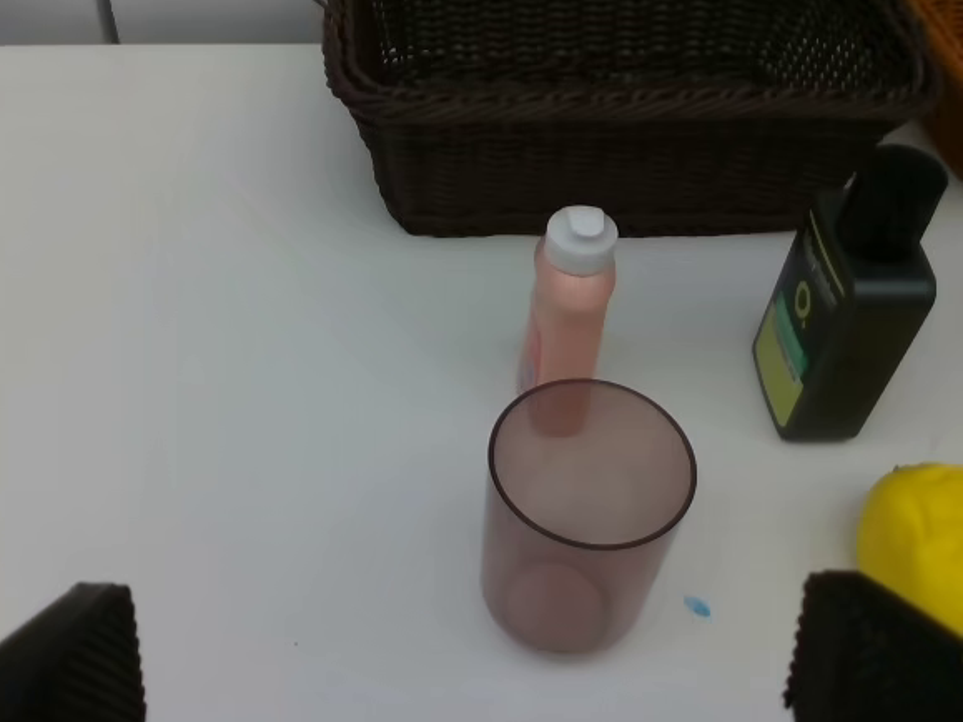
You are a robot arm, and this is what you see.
the tinted cup left-right relation to gripper: right
gap fingertips the dark green bottle at (845, 316) (metres): 0.322
the dark basket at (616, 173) distance from fingertips (metres): 0.429
the pink bottle at (571, 316) left-right relation to gripper: right
